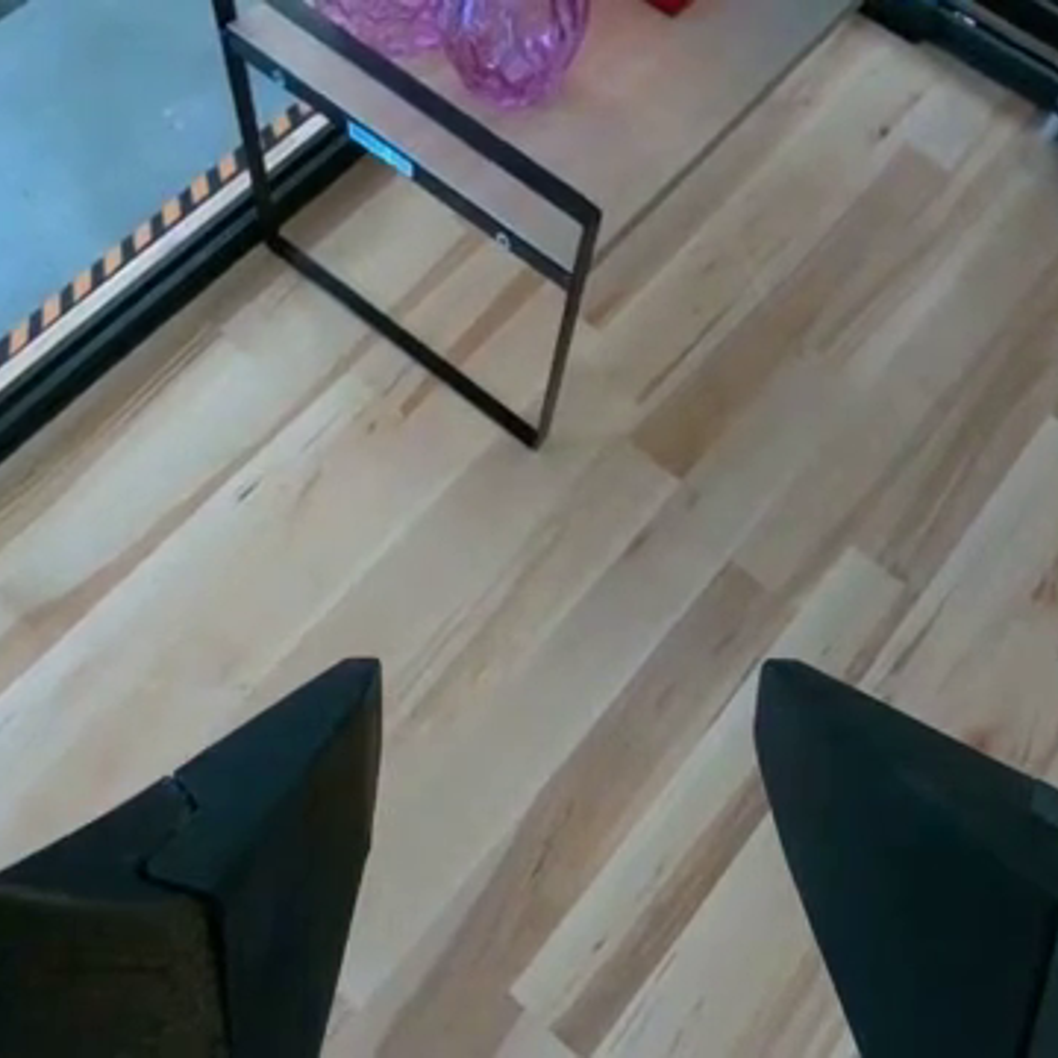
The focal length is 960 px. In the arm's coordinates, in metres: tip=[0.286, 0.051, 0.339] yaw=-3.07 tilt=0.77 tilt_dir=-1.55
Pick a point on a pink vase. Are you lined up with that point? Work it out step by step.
Pink vase: pixel (512, 54)
Going straight down, the gripper lands at: (484, 898)
Gap right in the picture ≈ 0.004 m
Gap up in the picture ≈ 0.307 m
Picture right, in the arm's axes = (cos(yaw), sin(yaw)) = (cos(-3.07), sin(-3.07)) = (-0.997, -0.072)
Picture up, in the arm's axes = (-sin(yaw), cos(yaw)) = (0.072, -0.997)
Move = gap right · picture right + gap up · picture up = 0.004 · (-0.997, -0.072) + 0.307 · (0.072, -0.997) = (0.018, -0.306) m
Goal = tip + move = (0.286, 0.051) + (0.018, -0.306) = (0.304, -0.255) m
Length of the move = √(0.018² + (-0.306)²) = 0.307 m
Lined up (within 0.02 m)? 0.307 ≥ 0.02, so no
